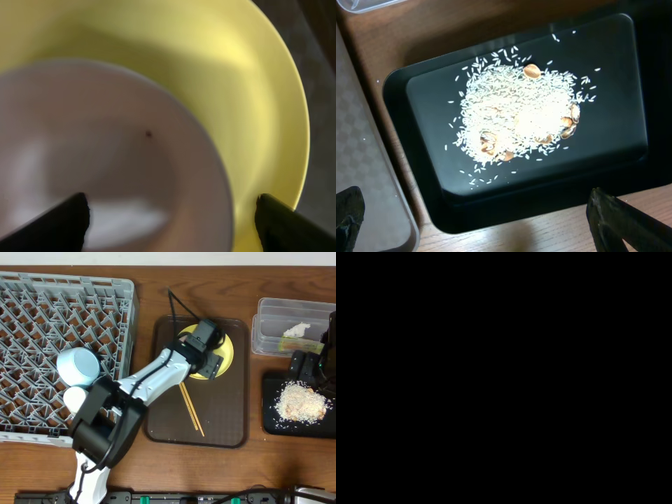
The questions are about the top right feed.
- Q: Based on the wrist camera image, which vertical direction must the end effector shift to point directly at the black tray at pixel (649, 83)?
- up
- In which lateral direction, left or right, does the black tray at pixel (649, 83) sit relative to the gripper?
- right
- The black tray at pixel (649, 83): still ahead of the fingertips after they advance 0.1 m in the direction they face? Answer yes or no.
- yes
